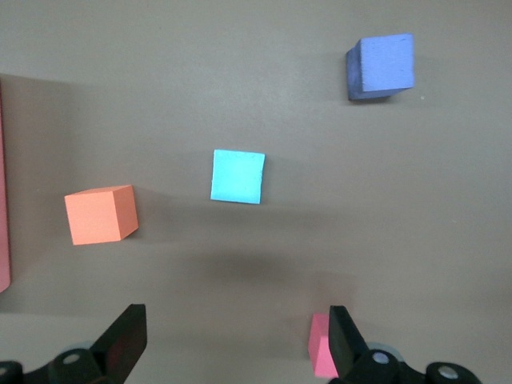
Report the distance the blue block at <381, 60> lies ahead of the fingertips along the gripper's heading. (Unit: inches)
Roughly 7.9 inches.
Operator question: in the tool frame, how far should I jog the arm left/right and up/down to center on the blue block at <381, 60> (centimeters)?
Right 14.8 centimeters and up 19.7 centimeters.
